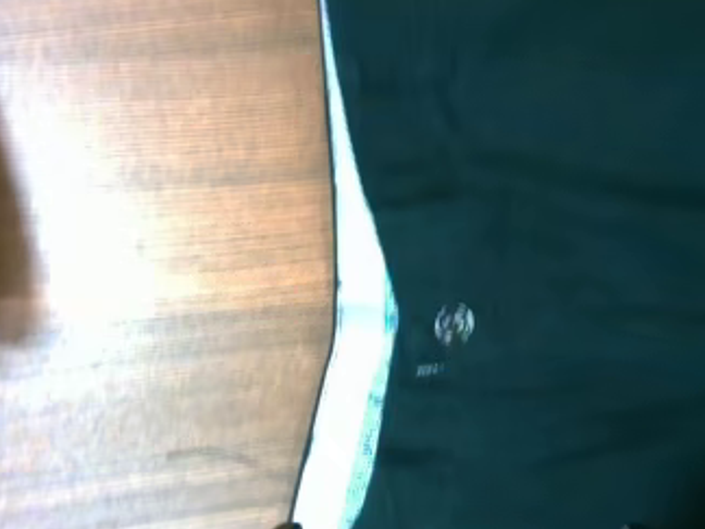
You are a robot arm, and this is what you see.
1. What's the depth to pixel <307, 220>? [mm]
298 millimetres.
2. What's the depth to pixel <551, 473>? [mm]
287 millimetres.
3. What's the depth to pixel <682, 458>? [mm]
286 millimetres.
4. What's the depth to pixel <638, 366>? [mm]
287 millimetres.
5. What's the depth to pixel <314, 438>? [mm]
296 millimetres.
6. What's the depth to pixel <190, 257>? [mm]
299 millimetres.
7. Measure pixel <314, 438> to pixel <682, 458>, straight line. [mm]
159 millimetres.
